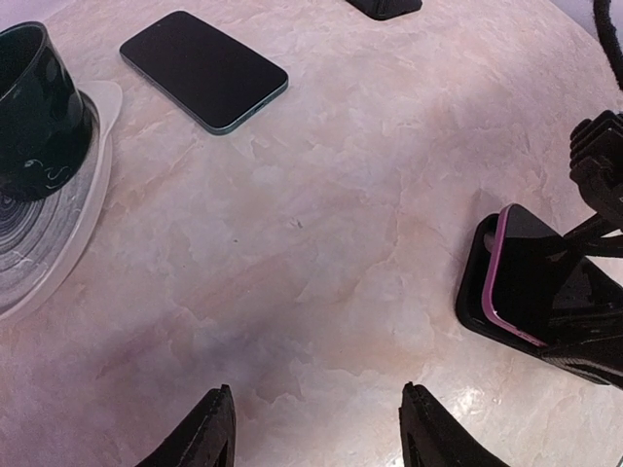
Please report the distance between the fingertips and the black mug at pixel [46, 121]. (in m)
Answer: The gap is 0.190 m.
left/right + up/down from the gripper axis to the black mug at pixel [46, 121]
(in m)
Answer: Move 0.146 m left and 0.080 m up.
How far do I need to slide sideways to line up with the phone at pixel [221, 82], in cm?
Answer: Just about 6.5 cm left.
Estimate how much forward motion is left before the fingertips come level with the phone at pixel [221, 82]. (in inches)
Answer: I'd say 7.3 in.
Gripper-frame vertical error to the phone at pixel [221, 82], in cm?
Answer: It's 8.6 cm up in the gripper's frame.
